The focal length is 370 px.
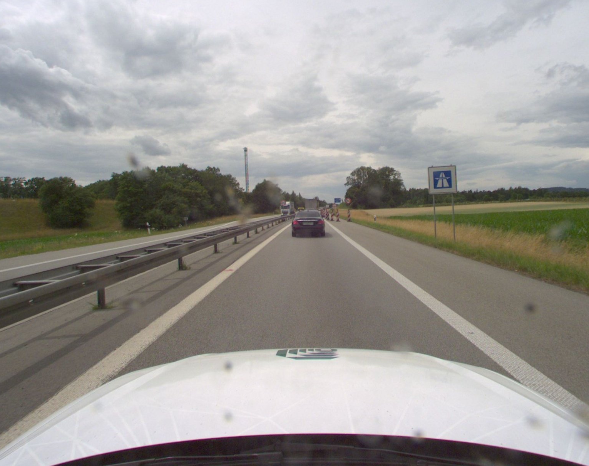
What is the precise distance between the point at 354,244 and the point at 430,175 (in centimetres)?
541

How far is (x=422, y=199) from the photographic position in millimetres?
17124

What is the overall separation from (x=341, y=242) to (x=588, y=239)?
13.7 meters

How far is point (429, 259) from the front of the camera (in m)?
10.6

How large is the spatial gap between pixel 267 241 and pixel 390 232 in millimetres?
8075

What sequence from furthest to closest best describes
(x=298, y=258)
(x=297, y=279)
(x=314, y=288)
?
(x=298, y=258) > (x=297, y=279) > (x=314, y=288)

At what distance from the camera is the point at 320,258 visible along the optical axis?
11.3 metres

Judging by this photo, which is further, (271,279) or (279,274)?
(279,274)

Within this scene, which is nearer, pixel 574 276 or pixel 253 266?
pixel 574 276

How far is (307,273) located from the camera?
858cm

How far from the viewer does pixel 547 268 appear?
25.8 ft

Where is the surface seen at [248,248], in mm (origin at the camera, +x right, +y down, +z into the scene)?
(-1776, 566, 14814)

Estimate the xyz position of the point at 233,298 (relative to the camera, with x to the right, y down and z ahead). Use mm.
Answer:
(-1051, 1113, 6643)

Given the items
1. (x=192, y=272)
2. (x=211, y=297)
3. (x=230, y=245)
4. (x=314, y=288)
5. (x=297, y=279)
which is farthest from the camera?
(x=230, y=245)

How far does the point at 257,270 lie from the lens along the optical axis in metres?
9.29

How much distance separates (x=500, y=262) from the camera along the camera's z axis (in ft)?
31.3

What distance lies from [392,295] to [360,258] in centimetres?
464

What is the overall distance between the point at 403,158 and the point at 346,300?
1275 centimetres

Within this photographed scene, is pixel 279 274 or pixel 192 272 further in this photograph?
pixel 192 272

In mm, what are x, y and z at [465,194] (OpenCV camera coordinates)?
(7906, -1743, 16986)

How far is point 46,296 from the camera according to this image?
15.0 feet

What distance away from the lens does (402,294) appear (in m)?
6.46

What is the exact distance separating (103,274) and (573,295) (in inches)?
293
